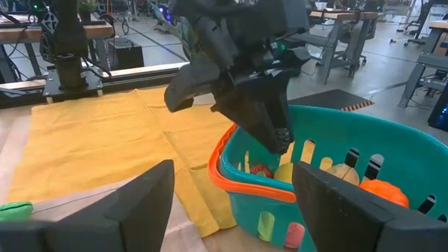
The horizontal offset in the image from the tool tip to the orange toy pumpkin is 18.8 centimeters right.
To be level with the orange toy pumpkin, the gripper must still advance 13.8 centimeters.
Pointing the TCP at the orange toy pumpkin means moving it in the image down.
